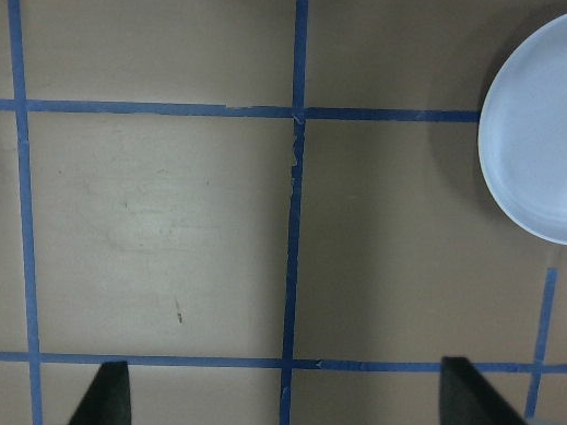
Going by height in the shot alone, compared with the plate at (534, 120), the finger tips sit lower.
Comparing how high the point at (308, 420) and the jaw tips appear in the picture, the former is lower.
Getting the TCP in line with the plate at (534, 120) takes 23.8cm to the right and 8.3cm up.
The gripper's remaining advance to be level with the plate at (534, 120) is 29.0cm.
